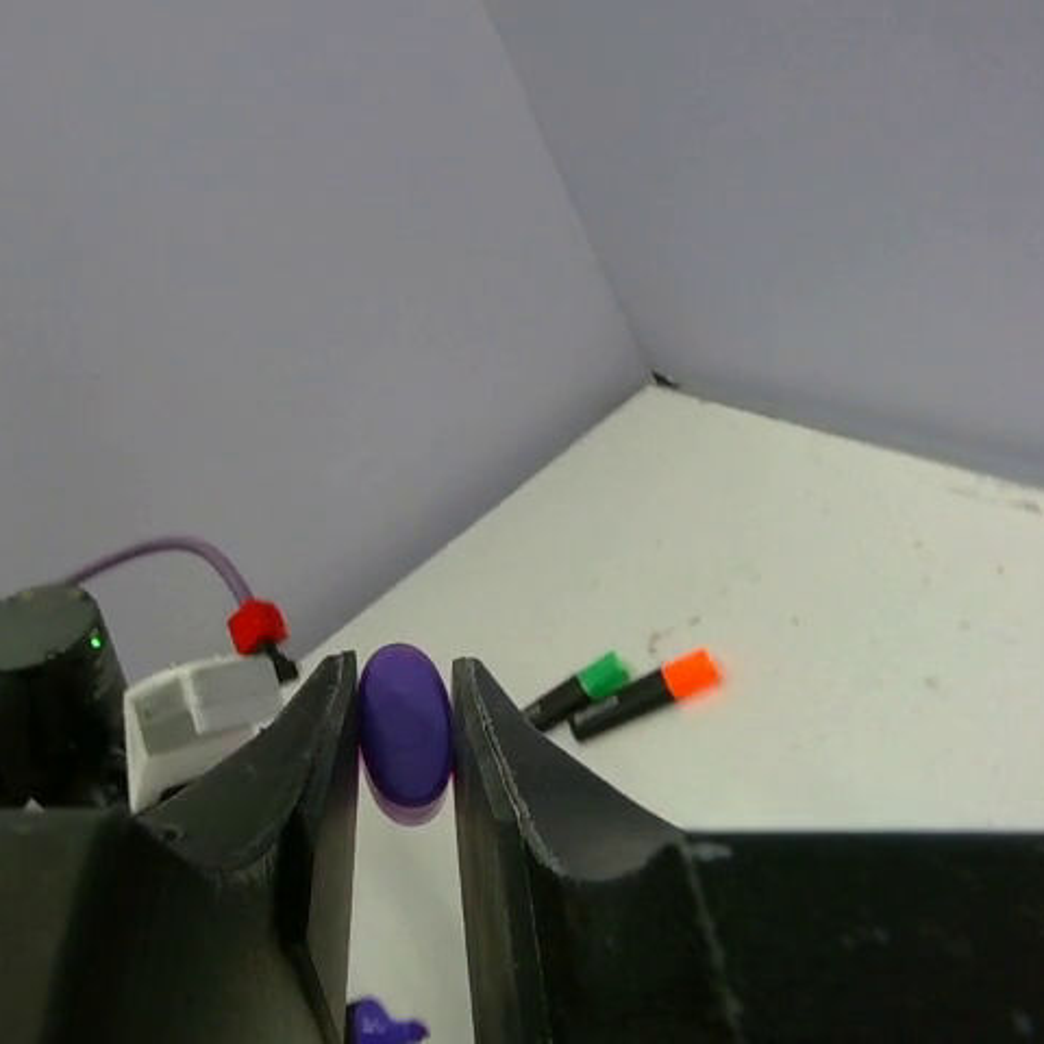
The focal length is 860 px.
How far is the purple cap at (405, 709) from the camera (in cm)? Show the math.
True size ≈ 2.9 cm
Opposite edges: (405, 644), (405, 825)
Size in pixels = 825 - 644 = 181 px
Depth = focal length × true size / size in pixels = 860 × 2.9 / 181 = 13.8 cm
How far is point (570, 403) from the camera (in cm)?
93.0
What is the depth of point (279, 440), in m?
0.828
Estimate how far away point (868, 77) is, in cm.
47.7
